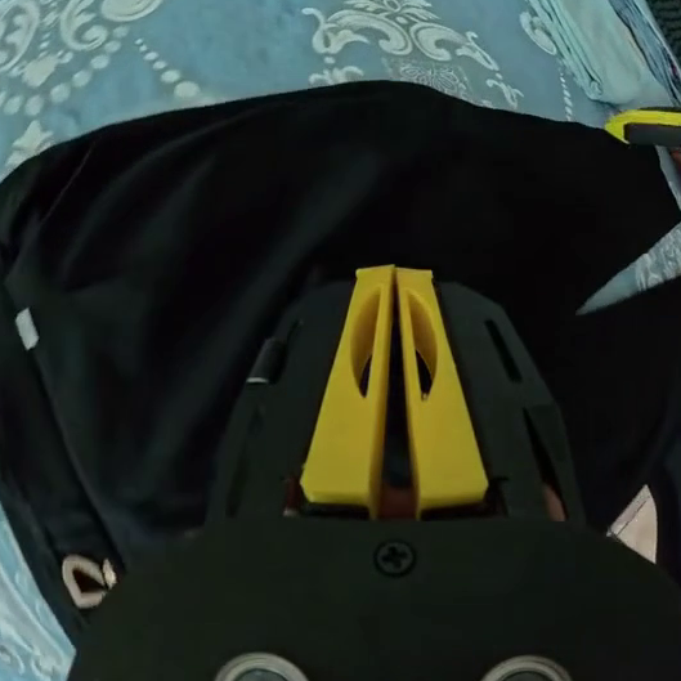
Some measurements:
closest to lens, the point at [240, 373] or the point at [415, 179] ... the point at [240, 373]
the point at [313, 90] depth from viewpoint ... 12.5 in
distance from the point at [107, 193] to the point at [171, 161] ... 2.3 in
farthest of the point at [415, 10] and the point at [171, 161] ... the point at [415, 10]
measured distance the point at [415, 10] to the point at [415, 179] ... 13.5 in
the point at [305, 200] z distance from camera ... 11.7 in
the point at [107, 193] distance from lens ... 9.5 in
